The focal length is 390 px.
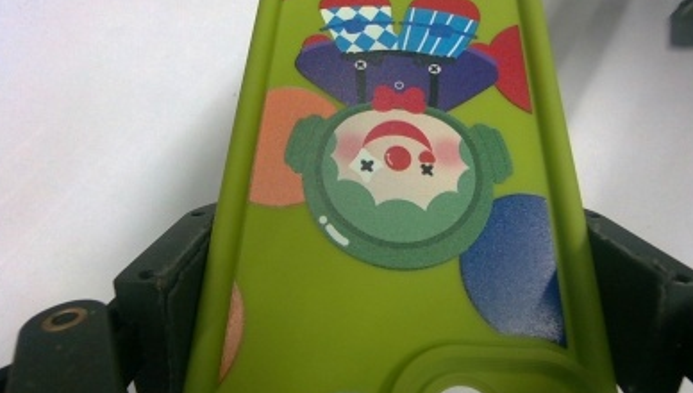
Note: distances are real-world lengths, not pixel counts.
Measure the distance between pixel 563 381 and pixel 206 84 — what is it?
18.3 cm

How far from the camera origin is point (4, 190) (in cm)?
16.7

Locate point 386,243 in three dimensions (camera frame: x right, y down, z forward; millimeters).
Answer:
(7, 9, 70)

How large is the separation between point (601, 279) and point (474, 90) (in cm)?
4.5

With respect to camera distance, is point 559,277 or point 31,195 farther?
point 31,195

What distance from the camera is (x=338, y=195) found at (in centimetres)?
7.4

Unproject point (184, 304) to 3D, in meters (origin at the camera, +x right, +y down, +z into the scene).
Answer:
(-0.026, 0.017, 0.062)

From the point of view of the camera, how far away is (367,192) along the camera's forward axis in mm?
74

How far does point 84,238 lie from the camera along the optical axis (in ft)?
0.528

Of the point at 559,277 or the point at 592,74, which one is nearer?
the point at 559,277

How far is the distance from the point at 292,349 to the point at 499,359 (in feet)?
0.111

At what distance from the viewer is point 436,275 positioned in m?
0.068

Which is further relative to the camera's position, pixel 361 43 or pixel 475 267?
pixel 361 43

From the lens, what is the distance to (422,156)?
0.077 metres

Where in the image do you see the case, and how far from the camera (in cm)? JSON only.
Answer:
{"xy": [395, 279], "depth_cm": 6.8}

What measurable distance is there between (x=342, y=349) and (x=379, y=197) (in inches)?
1.09

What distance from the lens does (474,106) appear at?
0.082 m

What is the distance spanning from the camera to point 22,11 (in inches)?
7.80
